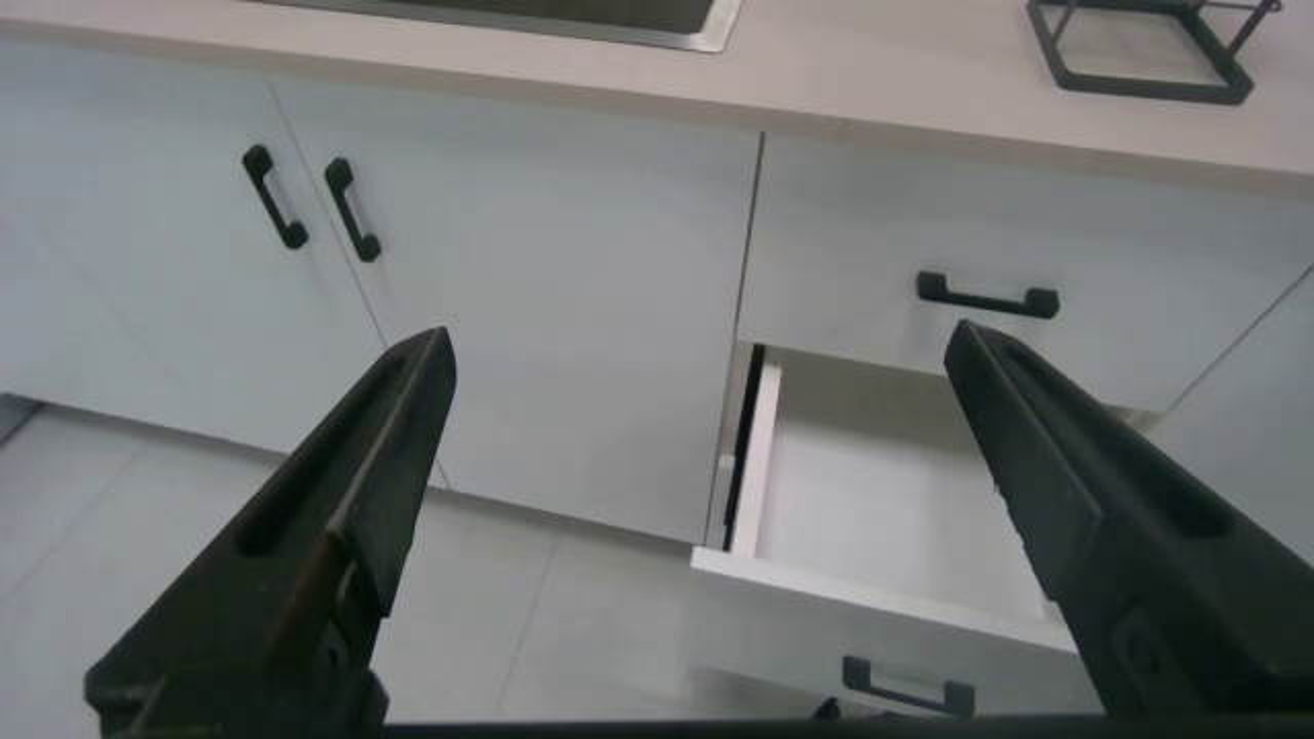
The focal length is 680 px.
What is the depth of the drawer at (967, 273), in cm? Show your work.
Actual span ≈ 37.0 cm
Edges: (750, 247), (1264, 310)
Span in pixels = sqrt((1264 - 750)^2 + (310 - 247)^2) = 518 px
Distance = focal length * actual span / span in pixels = 680 * 37.0 / 518 = 48.6 cm
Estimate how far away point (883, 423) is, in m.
0.780
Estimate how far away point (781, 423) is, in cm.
77.5
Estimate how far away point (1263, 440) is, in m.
0.572
